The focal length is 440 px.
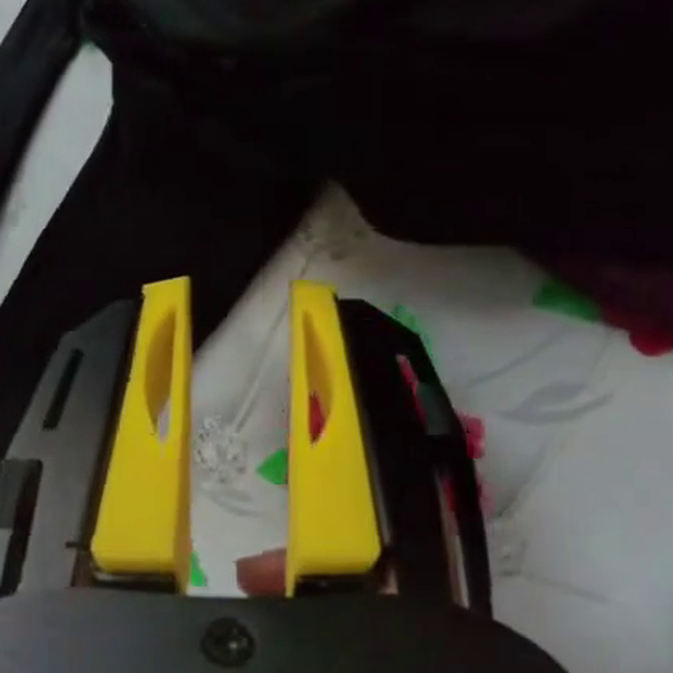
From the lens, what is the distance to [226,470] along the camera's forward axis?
226mm

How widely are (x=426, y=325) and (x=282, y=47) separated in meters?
0.121

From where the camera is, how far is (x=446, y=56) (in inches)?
4.98

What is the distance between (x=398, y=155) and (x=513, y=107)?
4.2 cm

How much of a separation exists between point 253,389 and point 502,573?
0.146 m

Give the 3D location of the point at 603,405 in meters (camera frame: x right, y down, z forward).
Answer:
(0.108, 0.028, 0.168)

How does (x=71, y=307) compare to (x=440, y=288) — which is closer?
(x=440, y=288)

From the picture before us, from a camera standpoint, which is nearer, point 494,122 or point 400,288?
point 494,122

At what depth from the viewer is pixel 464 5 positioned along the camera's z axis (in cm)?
12.0

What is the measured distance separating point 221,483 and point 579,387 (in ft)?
0.578

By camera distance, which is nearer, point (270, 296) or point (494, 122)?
point (494, 122)

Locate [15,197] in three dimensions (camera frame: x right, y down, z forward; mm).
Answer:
(-255, -112, 283)

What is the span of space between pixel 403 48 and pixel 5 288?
341 millimetres

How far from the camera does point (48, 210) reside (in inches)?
10.43

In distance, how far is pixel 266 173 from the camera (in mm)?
197

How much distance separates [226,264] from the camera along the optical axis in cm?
21.2

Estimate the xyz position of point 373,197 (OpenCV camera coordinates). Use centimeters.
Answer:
(1.4, -4.9, 15.6)

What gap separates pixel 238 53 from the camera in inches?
5.35

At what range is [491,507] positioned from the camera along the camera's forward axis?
0.608 feet

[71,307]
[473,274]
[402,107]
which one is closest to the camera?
[402,107]

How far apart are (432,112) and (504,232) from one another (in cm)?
4.8

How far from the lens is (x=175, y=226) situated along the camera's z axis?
21.9 cm

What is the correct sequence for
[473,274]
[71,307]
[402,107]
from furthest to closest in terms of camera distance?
[71,307] → [473,274] → [402,107]
